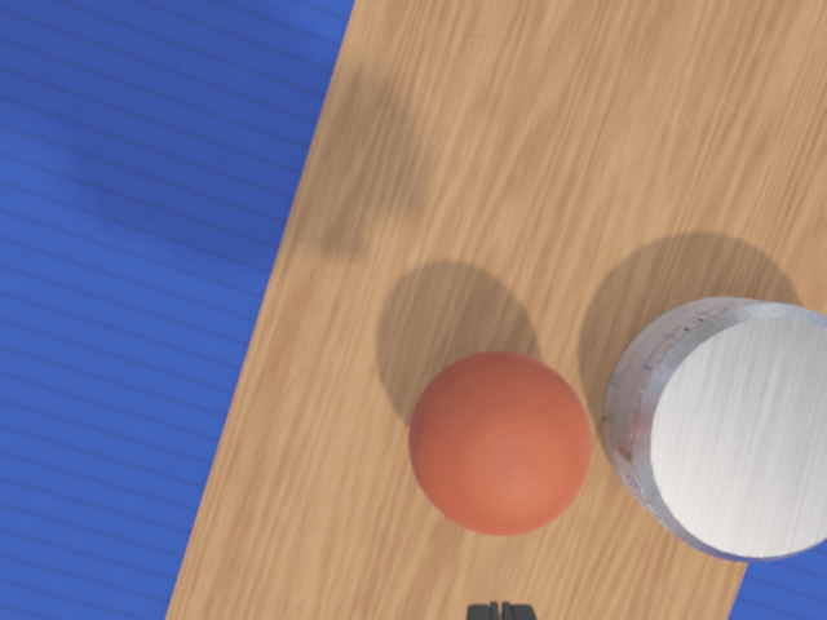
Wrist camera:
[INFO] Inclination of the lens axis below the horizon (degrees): 83
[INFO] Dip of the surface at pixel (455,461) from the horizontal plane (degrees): 37
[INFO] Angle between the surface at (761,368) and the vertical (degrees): 90
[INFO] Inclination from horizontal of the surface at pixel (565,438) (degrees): 36
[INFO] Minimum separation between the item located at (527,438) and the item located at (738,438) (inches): 0.5
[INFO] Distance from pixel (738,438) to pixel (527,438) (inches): 3.0
